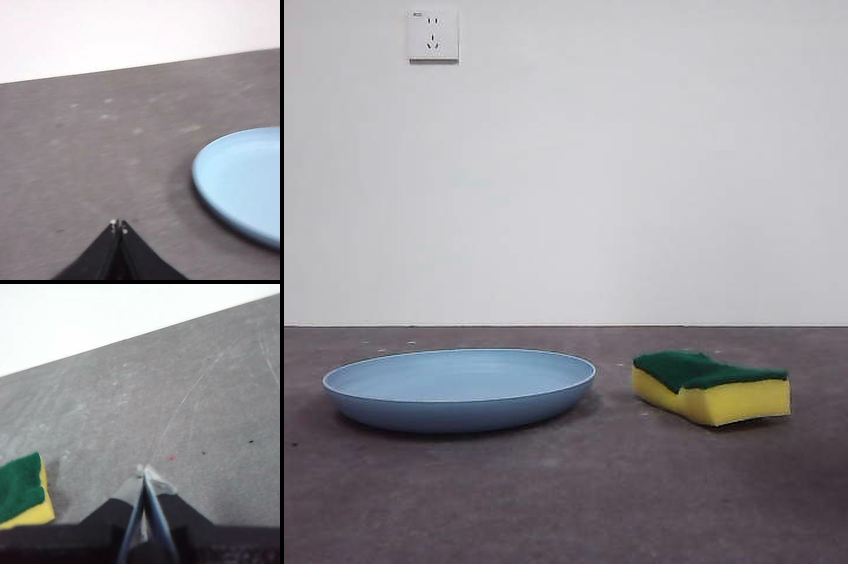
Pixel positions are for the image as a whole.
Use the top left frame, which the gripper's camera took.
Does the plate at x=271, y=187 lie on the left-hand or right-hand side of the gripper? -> right
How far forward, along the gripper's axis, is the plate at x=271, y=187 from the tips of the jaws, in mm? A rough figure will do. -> 196 millimetres
